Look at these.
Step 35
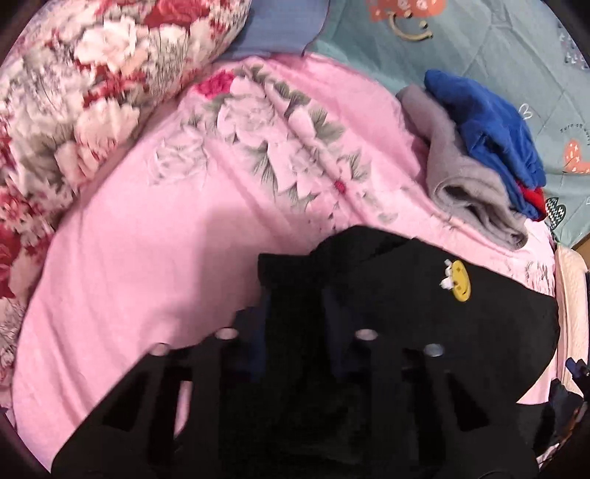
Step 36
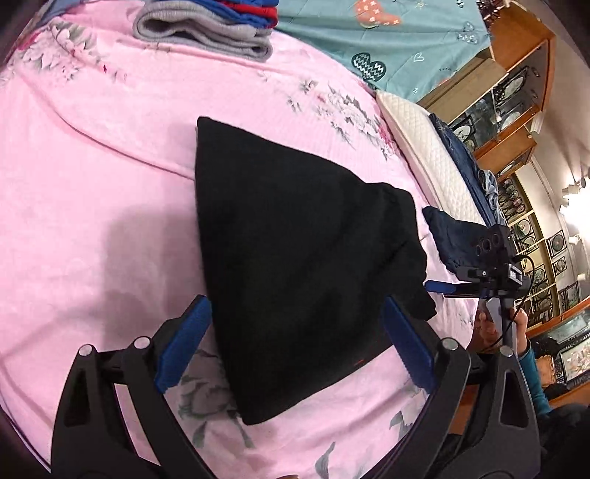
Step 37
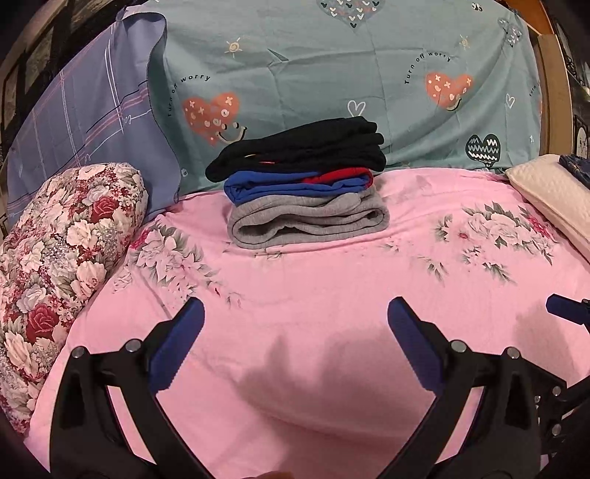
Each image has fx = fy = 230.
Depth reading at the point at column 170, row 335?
It's roughly 75mm from the lens.
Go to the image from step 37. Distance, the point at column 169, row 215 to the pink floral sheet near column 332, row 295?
It's about 402mm.
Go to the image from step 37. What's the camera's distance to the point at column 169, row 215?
Maybe 461mm.
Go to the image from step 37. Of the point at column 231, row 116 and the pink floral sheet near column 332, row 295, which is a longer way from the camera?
The point at column 231, row 116 is further away.
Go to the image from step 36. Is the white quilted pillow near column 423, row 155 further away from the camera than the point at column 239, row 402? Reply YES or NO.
YES
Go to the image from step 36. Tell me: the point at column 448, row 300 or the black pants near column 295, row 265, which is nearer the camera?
Looks like the black pants near column 295, row 265.
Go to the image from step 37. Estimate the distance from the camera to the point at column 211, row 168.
Somewhere near 310mm.
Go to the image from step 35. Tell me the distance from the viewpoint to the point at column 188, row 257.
It's roughly 140mm from the lens.
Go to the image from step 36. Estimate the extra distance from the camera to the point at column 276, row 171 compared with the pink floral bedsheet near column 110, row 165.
Close to 68mm.
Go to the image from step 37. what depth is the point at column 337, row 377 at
176mm from the camera.
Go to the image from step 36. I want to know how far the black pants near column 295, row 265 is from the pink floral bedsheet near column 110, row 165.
The distance is about 172mm.
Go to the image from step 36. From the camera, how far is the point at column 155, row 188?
It's about 151mm away.
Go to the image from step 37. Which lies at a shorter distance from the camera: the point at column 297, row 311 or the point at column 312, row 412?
Looks like the point at column 312, row 412.
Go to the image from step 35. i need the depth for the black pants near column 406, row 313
About 135mm from the camera.
